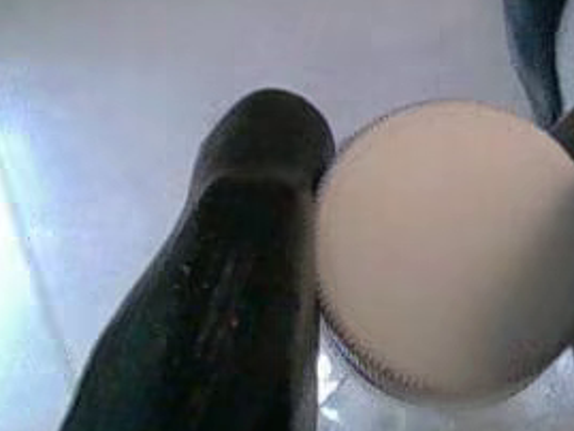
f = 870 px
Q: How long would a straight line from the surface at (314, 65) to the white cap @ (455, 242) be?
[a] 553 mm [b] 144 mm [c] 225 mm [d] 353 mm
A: [a] 553 mm
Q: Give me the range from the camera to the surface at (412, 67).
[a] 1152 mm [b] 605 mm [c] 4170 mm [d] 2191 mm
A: [b] 605 mm
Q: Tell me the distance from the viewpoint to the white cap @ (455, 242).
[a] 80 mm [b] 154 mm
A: [a] 80 mm
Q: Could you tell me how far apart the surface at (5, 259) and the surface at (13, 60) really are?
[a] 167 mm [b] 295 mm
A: [a] 167 mm
